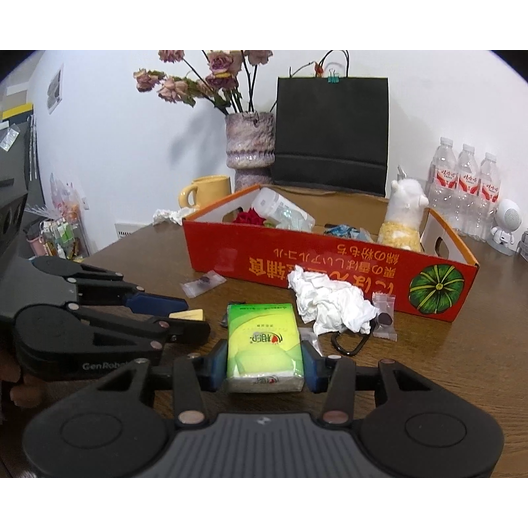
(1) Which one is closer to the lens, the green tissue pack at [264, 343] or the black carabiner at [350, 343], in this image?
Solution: The green tissue pack.
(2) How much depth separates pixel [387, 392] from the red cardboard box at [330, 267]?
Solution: 17.1 cm.
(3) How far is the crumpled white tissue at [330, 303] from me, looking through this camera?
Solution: 20.9 cm.
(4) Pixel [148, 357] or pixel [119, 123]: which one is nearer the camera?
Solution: Pixel [148, 357].
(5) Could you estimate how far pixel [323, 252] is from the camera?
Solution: 22.9 cm.
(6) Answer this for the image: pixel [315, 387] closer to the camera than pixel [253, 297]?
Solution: Yes.
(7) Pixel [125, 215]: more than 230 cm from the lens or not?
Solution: No.
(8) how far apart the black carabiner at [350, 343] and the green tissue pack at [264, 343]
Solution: 9.7 cm.
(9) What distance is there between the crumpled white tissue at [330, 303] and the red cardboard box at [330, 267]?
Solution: 4.4 cm.
